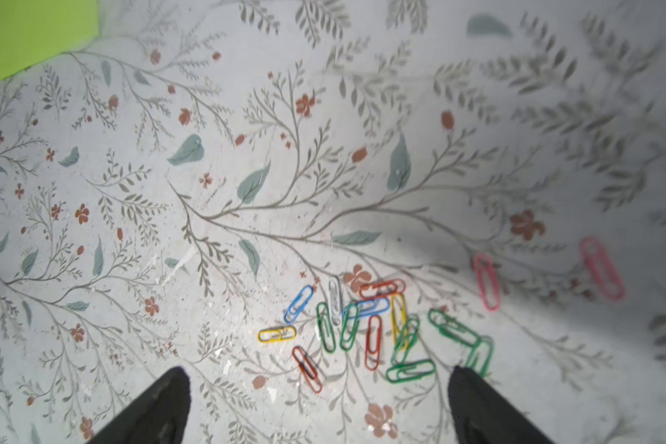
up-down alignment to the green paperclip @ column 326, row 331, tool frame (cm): down 4.7
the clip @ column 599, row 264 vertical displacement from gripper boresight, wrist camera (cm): up 1.0
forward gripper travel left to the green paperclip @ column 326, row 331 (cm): 6.7
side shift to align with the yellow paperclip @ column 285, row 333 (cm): left 2.5
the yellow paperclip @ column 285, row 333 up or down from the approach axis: down
